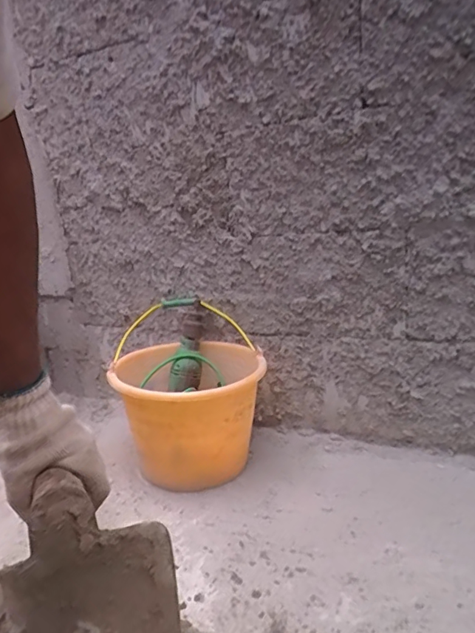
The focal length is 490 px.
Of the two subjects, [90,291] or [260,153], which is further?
[90,291]

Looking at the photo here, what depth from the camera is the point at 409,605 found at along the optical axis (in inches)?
22.95

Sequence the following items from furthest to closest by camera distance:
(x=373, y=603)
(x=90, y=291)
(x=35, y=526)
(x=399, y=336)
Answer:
(x=90, y=291), (x=399, y=336), (x=373, y=603), (x=35, y=526)

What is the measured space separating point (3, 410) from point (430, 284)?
646 millimetres

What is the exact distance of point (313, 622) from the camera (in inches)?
22.55

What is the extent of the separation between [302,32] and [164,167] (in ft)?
1.161

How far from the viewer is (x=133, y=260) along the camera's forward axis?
107.7cm

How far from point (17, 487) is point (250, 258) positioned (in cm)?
60.7

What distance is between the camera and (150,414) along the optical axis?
0.808 meters

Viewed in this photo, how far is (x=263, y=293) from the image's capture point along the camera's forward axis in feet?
3.110

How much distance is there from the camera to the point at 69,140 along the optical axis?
3.547ft

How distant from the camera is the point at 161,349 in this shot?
98.9cm

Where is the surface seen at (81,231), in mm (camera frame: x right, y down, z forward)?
(-360, -196, 1124)

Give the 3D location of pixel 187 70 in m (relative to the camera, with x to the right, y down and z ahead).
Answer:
(-0.096, -0.471, 0.930)

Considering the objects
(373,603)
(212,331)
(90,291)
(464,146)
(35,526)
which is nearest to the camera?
(35,526)

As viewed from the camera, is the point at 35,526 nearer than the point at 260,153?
Yes

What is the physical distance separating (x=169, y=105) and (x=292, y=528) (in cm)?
79.9

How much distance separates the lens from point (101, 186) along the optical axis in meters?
1.074

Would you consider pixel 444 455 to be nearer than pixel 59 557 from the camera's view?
No

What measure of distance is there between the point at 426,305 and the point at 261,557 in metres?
0.472

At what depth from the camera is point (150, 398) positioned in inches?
30.63

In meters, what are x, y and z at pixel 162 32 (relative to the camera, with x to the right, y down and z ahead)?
(-0.144, -0.547, 0.936)

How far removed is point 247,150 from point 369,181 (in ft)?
0.775
